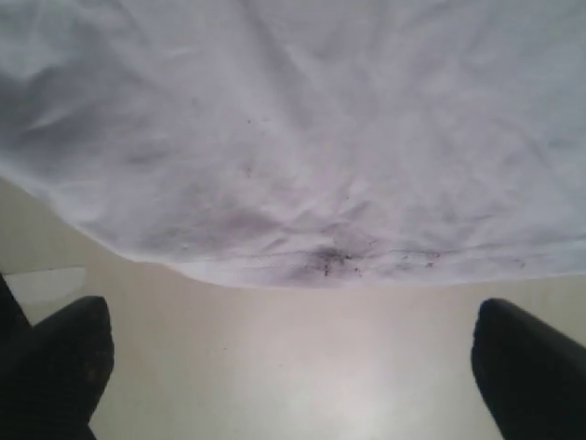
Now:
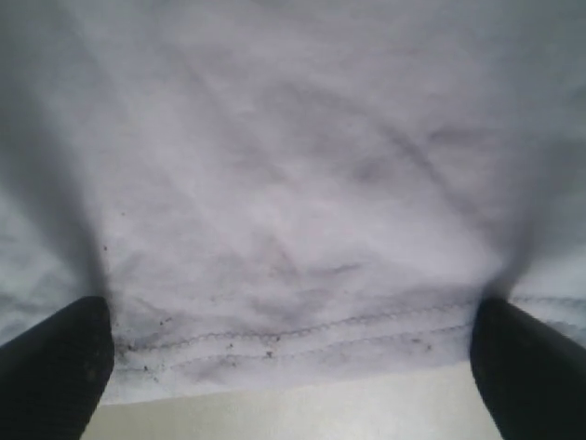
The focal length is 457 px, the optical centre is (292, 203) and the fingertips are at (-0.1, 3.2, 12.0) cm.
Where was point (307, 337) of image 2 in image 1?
[454, 255]
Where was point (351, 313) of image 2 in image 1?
[482, 242]
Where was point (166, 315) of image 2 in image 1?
[373, 239]
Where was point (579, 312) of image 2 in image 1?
out of view
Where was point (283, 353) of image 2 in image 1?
[438, 264]
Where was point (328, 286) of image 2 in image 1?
[472, 226]
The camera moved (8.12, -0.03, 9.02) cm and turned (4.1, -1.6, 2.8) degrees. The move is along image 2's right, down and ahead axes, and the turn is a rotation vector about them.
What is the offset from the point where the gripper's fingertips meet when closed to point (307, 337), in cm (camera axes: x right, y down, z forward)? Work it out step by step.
Same point in image 1: (454, 255)
Lens distortion: small
With the camera's turn undone = (454, 255) rotated by (-4.1, 1.6, -2.8) degrees = (473, 281)
Shift in x = 473 - 307 = 166 px
Pixels from centre = 473 - 292 = 181 px
Depth = (focal length × move right - pixels from centre × move ahead) / shift = (457 × 8.12 - 181 × 9.02) / 166 = (3710.84 - 1632.62) / 166 = 2078.22 / 166 = 12.5 cm
Right of the camera = (x - centre x) × depth / focal length = (307 - 292) × 12.5 / 457 = 0.4 cm
Down from the camera = (y - centre y) × depth / focal length = (337 - 203) × 12.5 / 457 = 3.7 cm
From the fingertips = (right, down, depth) - fingertips = (0.4, 3.7, 12.5) - (-0.1, 3.2, 12.0) = (0.5, 0.5, 0.5) cm
Is that point where the fingertips would close? yes
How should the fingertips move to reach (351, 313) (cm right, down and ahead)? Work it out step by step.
Same point in image 1: (482, 242)
Lens distortion: small
With the camera's turn undone = (482, 242) rotated by (-4.1, 1.6, -2.8) degrees = (501, 266)
Shift in x = 501 - 351 = 150 px
Pixels from centre = 501 - 292 = 209 px
Depth = (focal length × move right - pixels from centre × move ahead) / shift = (457 × 8.12 - 209 × 9.02) / 150 = (3710.84 - 1885.18) / 150 = 1825.66 / 150 = 12.2 cm
Right of the camera = (x - centre x) × depth / focal length = (351 - 292) × 12.2 / 457 = 1.6 cm
Down from the camera = (y - centre y) × depth / focal length = (313 - 203) × 12.2 / 457 = 2.9 cm
From the fingertips = (right, down, depth) - fingertips = (1.6, 2.9, 12.2) - (-0.1, 3.2, 12.0) = (1.7, -0.3, 0.2) cm
Is that point where the fingertips would close? yes
